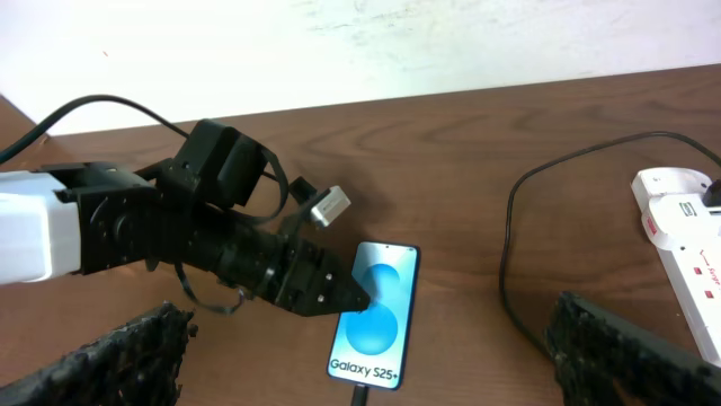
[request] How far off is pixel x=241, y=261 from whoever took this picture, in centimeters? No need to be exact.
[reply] Maybe 30 centimeters.
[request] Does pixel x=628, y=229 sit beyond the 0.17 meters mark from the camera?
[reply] yes
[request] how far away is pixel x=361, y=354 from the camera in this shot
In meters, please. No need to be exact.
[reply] Maybe 0.37 meters.
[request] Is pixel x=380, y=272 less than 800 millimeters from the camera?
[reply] yes
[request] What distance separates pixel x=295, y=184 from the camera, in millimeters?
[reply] Depth: 391 millimeters.
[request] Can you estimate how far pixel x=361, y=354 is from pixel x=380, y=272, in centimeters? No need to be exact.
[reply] About 9 centimeters.
